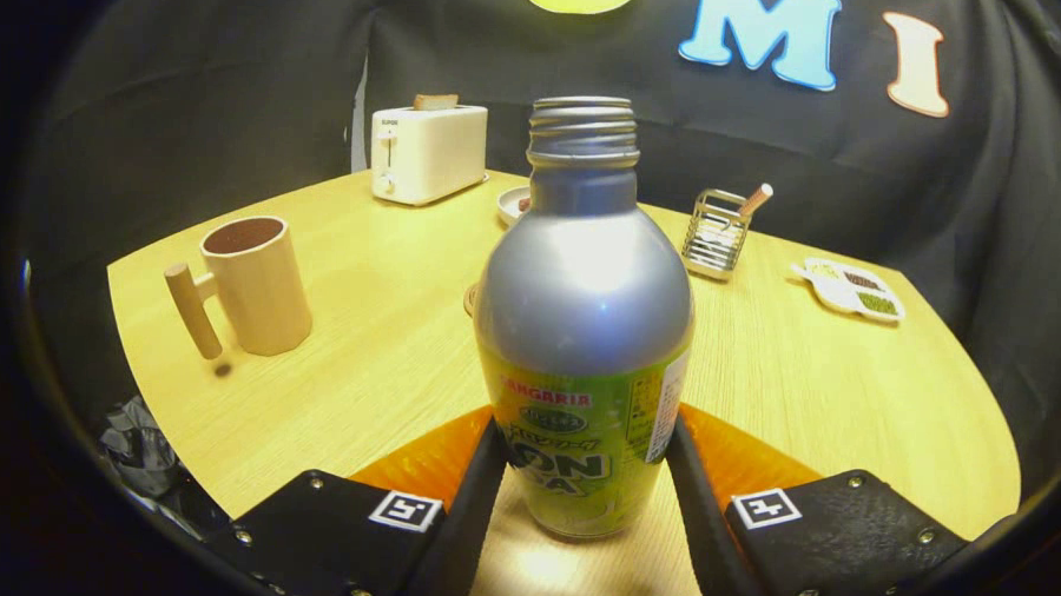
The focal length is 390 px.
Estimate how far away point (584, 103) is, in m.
0.08
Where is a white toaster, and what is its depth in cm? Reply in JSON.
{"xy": [427, 152], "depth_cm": 54.3}
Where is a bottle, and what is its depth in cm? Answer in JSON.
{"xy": [585, 335], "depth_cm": 8.3}
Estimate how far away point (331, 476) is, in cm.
6.8
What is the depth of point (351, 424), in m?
0.20
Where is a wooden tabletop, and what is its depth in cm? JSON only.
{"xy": [837, 405], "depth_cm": 25.2}
